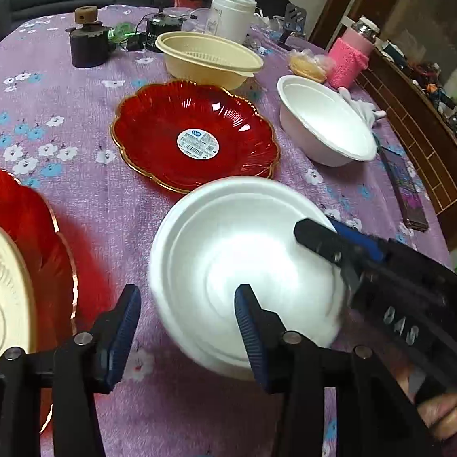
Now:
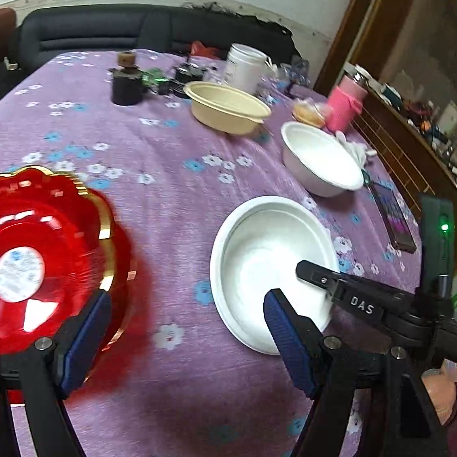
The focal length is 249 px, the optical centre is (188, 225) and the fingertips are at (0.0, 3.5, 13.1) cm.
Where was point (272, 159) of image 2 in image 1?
[267, 121]
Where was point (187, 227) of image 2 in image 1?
[156, 218]
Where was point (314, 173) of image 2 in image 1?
[318, 138]
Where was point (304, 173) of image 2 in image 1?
[306, 138]
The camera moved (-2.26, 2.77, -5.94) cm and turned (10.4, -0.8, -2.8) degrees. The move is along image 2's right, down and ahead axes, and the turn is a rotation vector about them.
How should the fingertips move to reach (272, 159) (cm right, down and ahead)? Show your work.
Same point in image 1: (267, 121)
Lens distortion: too large to triangulate
Depth by eye ≈ 33.2 cm
Right of the camera ≈ 12.1 cm
Down from the camera ≈ -9.4 cm
From the fingertips = (right, down, depth) - fingertips = (12.1, -9.4, 33.2) - (0.0, 3.5, 13.1) = (12.1, -12.9, 20.1) cm
Would the fingertips close on that exact spot? no
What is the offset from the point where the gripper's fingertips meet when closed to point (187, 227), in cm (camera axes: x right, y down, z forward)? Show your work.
Same point in image 1: (156, 218)
Lens distortion: small
With the camera's turn undone = (156, 218) rotated by (-10.4, 0.8, 2.8) degrees = (158, 262)
Parallax in y = 262 - 227 = 35 px
Pixels from centre = 262 - 225 = 37 px
Depth = (focal length * move down - pixels from centre * move ahead) / parallax = (249 * 2.77 - 37 * (-5.94)) / 35 = (689.73 - (-219.78)) / 35 = 909.51 / 35 = 26.0 cm
Right of the camera = (x - centre x) * depth / focal length = (187 - 188) * 26.0 / 249 = -0.1 cm
Down from the camera = (y - centre y) * depth / focal length = (227 - 225) * 26.0 / 249 = 0.2 cm
From the fingertips = (right, down, depth) - fingertips = (-0.1, 0.2, 26.0) - (0.0, 3.5, 13.1) = (-0.1, -3.3, 12.9) cm
Would the fingertips close on that exact spot? no
